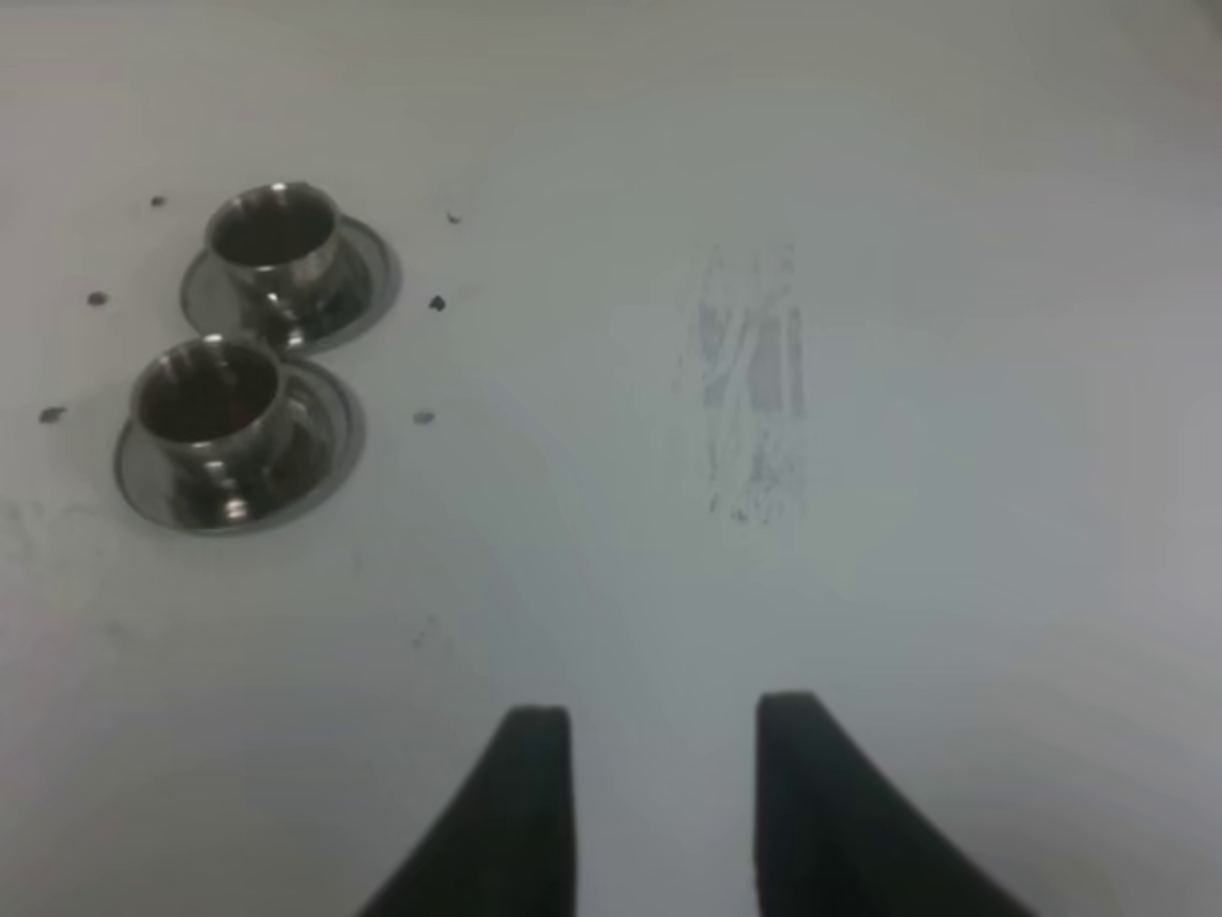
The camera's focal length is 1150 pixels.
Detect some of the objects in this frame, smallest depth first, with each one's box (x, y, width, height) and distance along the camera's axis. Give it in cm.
- metal cup: [130, 336, 162, 157], 46.4 cm
- metal saucer: [115, 361, 250, 174], 47.4 cm
- metal cup: [206, 183, 136, 151], 52.4 cm
- metal saucer: [179, 216, 220, 139], 52.5 cm

